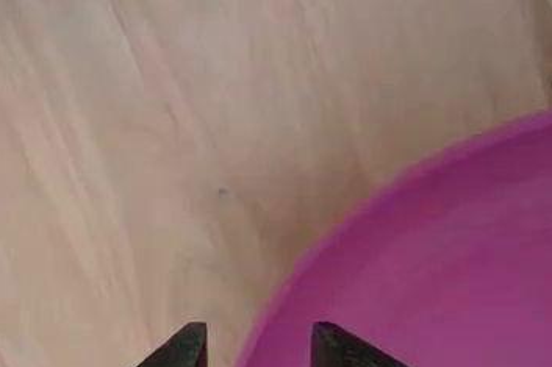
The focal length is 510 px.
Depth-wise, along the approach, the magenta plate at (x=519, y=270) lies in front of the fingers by 22 mm.
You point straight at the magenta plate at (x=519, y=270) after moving 65 mm right and 10 mm up.
